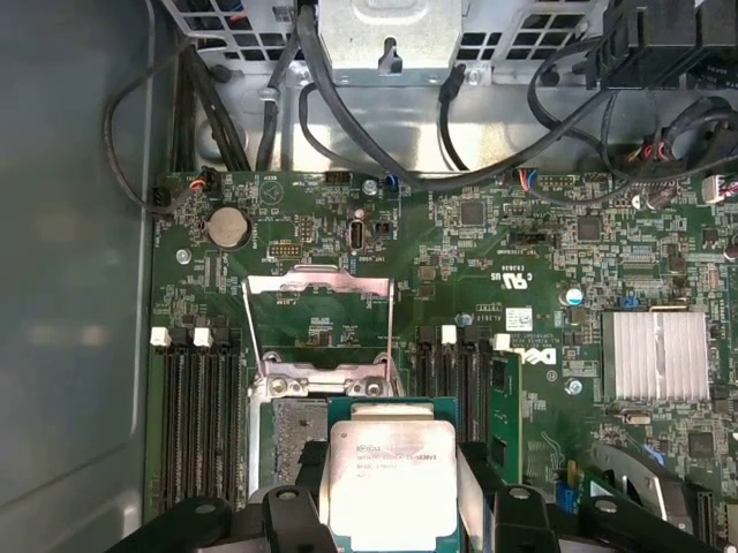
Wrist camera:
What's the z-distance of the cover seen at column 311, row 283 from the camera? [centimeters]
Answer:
Approximately 22.9 cm.
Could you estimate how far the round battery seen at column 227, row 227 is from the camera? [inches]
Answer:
Looks like 8.9 in.
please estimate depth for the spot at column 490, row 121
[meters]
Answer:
The depth is 0.248 m.
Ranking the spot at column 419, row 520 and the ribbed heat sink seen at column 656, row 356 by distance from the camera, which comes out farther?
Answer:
The more distant is the ribbed heat sink seen at column 656, row 356.
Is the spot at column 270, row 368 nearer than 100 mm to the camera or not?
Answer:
No.
